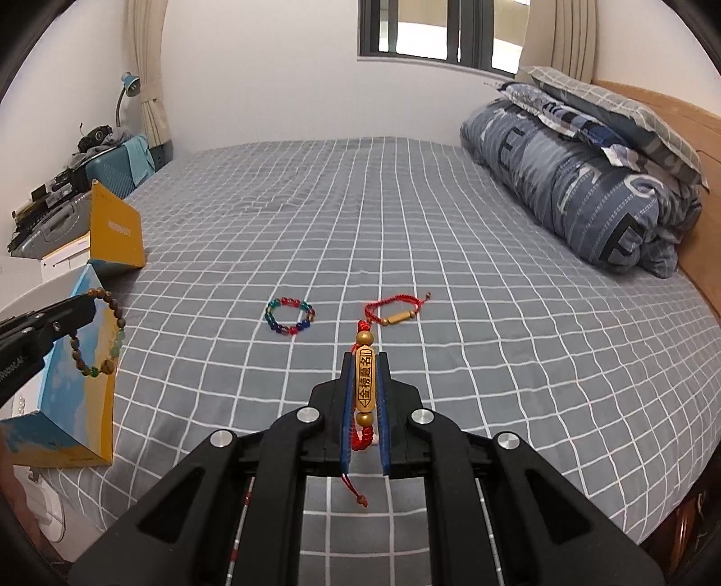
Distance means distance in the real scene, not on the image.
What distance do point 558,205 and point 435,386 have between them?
0.54 m

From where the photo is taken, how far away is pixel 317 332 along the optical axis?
316 millimetres

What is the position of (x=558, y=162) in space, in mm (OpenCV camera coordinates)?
(457, -316, 497)

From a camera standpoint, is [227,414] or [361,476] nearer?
[361,476]

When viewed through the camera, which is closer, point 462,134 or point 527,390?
point 527,390

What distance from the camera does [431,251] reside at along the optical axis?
0.48 m

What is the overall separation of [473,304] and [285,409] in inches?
10.66

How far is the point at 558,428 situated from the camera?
21.5cm

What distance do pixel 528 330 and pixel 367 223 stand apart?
0.38m

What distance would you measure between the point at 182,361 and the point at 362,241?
359 mm

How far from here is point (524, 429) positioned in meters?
0.22

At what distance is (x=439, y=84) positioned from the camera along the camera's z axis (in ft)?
2.90

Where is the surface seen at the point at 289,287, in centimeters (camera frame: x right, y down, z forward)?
(-11.3, -0.9, 38.4)

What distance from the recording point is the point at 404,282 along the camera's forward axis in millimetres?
399

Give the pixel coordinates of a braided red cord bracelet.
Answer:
[363,383]

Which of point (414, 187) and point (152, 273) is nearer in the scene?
point (152, 273)

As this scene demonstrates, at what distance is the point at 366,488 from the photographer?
0.18 metres

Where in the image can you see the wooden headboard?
(676, 112)

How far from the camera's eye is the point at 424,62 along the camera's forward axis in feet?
2.71
